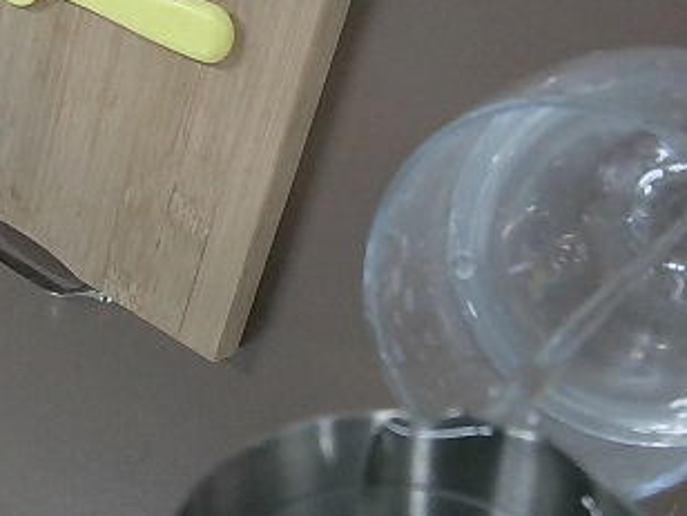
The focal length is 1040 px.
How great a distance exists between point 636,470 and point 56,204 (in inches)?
13.31

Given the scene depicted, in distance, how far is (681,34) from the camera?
0.328 meters

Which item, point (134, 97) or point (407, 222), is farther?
point (134, 97)

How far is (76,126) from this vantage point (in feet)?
1.429

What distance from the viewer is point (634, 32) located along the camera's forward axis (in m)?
0.335

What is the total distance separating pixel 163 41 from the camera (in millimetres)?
399

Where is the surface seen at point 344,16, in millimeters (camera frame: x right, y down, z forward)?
(0, -88, 380)

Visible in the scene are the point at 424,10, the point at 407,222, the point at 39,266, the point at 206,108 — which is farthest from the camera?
the point at 39,266

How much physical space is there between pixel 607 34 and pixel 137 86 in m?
0.185

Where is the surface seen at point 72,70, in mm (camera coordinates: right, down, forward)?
(-114, -79, 431)

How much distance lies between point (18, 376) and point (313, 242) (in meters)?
0.188

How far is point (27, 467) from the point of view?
512 mm

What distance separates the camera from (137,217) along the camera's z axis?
428mm

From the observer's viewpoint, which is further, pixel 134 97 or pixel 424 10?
pixel 134 97

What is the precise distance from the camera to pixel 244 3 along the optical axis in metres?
0.385

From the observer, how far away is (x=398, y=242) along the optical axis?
0.555ft

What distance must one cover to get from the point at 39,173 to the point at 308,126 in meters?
0.134

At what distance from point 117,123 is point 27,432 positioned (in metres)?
0.176

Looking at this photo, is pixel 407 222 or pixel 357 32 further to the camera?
pixel 357 32

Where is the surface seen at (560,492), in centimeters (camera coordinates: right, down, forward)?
(3.7, 4.0, 17.8)

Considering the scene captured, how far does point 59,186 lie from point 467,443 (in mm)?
308

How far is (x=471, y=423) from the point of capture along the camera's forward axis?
0.180 meters

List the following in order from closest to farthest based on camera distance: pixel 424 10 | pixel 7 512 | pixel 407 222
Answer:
pixel 407 222
pixel 424 10
pixel 7 512
